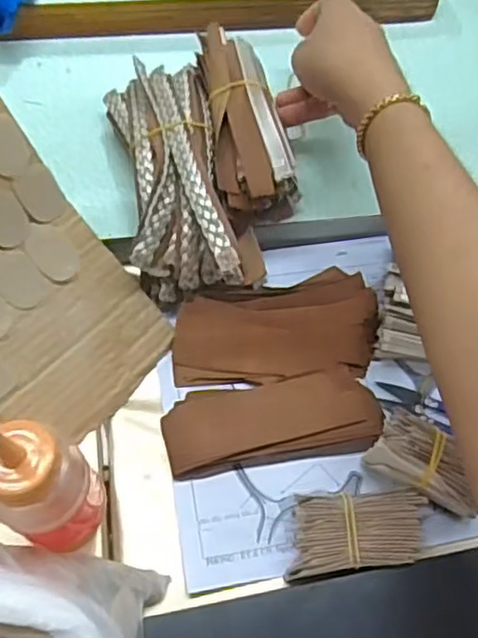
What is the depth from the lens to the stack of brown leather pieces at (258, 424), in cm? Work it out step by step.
Edges: (163, 440), (378, 405)
Actual size parallel to the image plane: about 13.7 cm
Size in pixels = sqrt((378 - 163)^2 + (440 - 405)^2) = 218 px
Focal length: about 650 px
Depth = focal length * actual size / size in pixels = 650 * 13.7 / 218 = 40.8 cm
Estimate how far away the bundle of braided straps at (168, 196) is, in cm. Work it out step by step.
Edges: (134, 57), (187, 294)
Actual size parallel to the image plane: about 16.4 cm
Size in pixels = sqrt((187 - 134)^2 + (294 - 57)^2) = 243 px
Depth = focal length * actual size / size in pixels = 650 * 16.4 / 243 = 43.9 cm
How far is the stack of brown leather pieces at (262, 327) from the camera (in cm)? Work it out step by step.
Edges: (172, 341), (378, 323)
Actual size parallel to the image plane: about 13.8 cm
Size in pixels = sqrt((378 - 172)^2 + (341 - 323)^2) = 207 px
Depth = focal length * actual size / size in pixels = 650 * 13.8 / 207 = 43.3 cm
